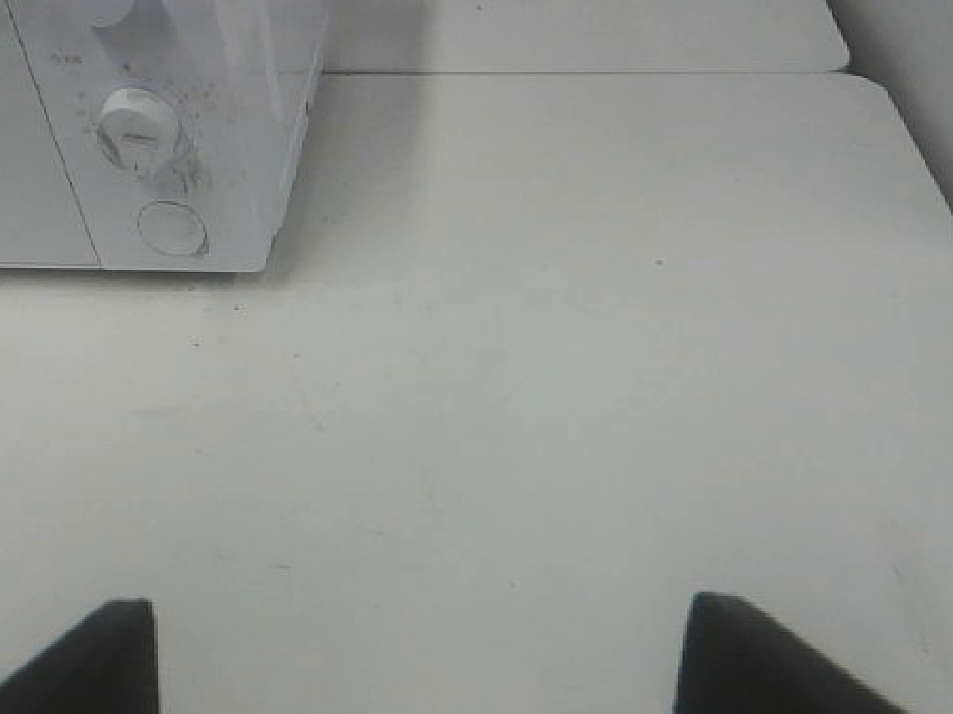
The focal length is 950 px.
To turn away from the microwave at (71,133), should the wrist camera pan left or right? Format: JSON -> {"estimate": "right"}
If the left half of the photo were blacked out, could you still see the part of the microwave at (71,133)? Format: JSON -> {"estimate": "no"}
